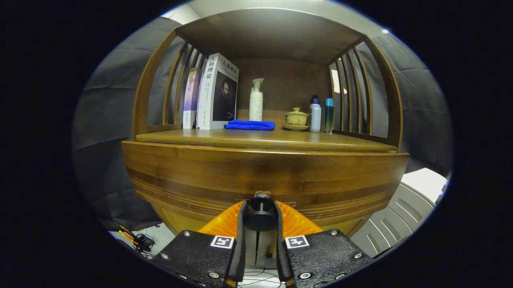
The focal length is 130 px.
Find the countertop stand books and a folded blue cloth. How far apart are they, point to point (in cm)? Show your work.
Countertop stand books: at (216, 94), depth ~ 31.4 cm
Folded blue cloth: at (249, 125), depth ~ 36.4 cm
Offset in the image plane ~ 12.8 cm
Depth offset = 36.4 - 31.4 = 5.0 cm
Total distance = sqrt(offset in the image plane**2 + depth offset**2) = sqrt(12.8**2 + 5.0**2) = 13.7 cm
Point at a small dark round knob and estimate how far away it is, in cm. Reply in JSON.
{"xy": [260, 216], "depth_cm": 11.6}
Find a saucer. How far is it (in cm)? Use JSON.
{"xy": [296, 128], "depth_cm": 38.0}
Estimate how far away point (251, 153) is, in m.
0.154
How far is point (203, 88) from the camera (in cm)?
29.0
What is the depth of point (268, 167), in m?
0.155
